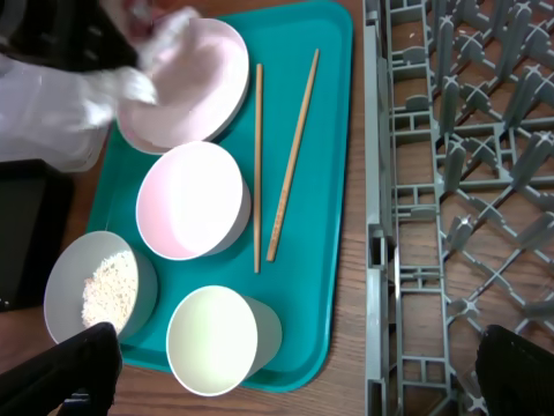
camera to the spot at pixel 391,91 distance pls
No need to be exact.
36 cm

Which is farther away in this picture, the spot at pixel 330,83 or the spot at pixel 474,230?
The spot at pixel 330,83

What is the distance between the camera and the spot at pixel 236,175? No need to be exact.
36 cm

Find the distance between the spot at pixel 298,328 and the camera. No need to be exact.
34 cm

